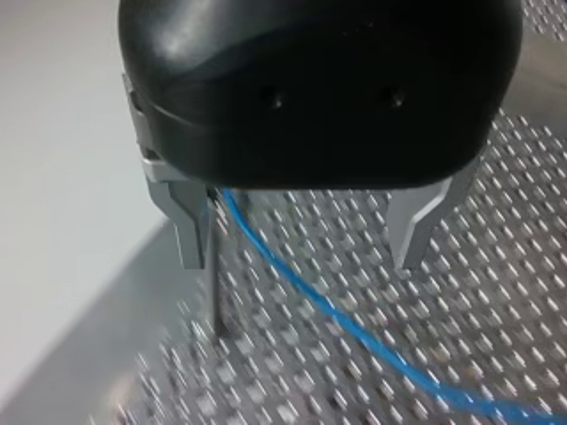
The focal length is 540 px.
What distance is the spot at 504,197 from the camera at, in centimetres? Approximately 40.6 centimetres.
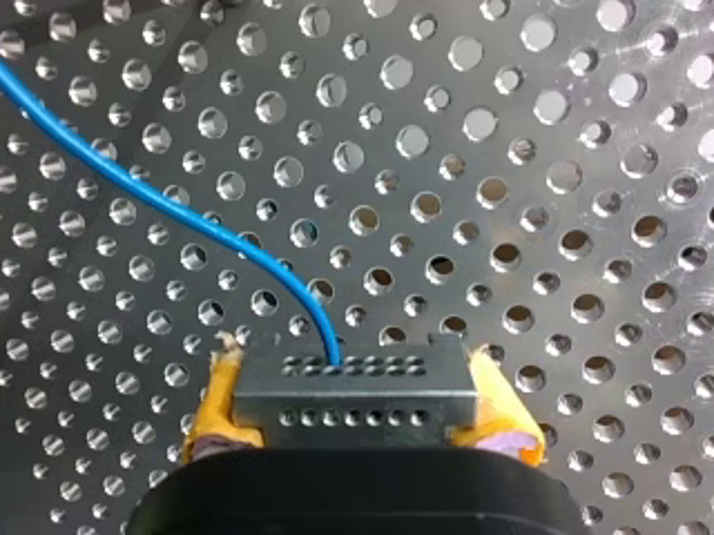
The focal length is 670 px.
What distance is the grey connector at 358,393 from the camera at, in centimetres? Approximately 10.7 centimetres.
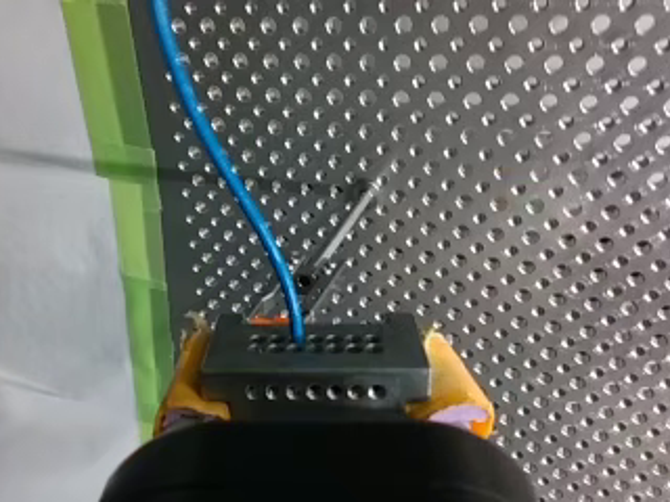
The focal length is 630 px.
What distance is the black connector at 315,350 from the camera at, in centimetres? Approximately 11.5 centimetres.
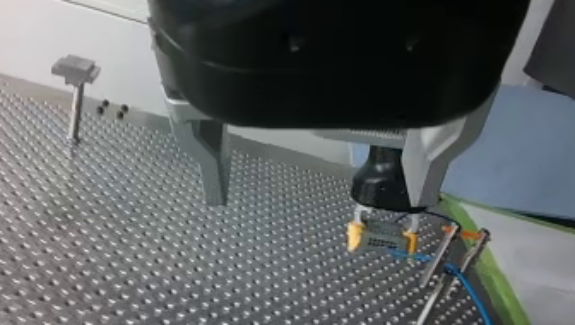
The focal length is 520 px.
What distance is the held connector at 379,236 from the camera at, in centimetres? Approximately 49.1 centimetres.
